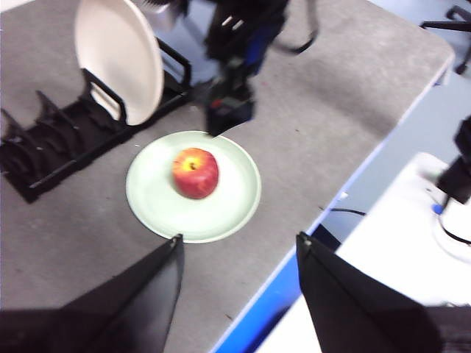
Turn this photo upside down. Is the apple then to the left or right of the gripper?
right
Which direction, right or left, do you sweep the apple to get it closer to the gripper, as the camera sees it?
right
